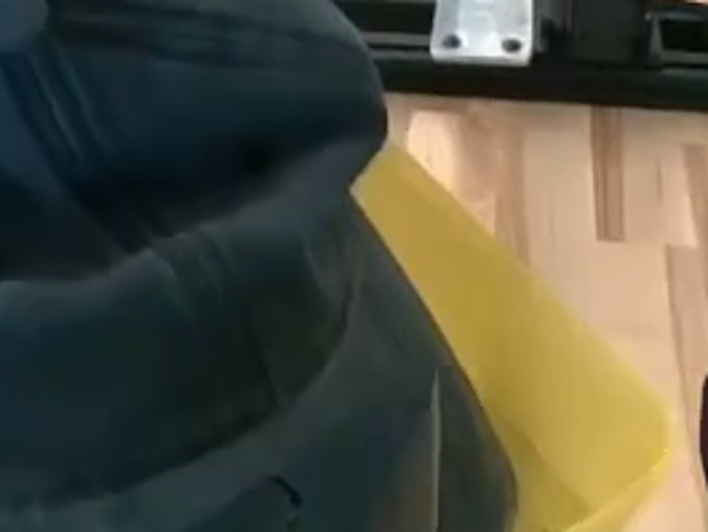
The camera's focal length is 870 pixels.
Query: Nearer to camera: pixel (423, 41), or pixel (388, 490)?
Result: pixel (388, 490)
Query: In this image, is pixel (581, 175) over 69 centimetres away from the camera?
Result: no
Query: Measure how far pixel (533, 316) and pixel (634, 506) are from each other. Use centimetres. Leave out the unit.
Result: 7.2
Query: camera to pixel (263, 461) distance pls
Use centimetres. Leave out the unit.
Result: 22.3
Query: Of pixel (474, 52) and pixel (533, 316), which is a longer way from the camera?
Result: pixel (474, 52)
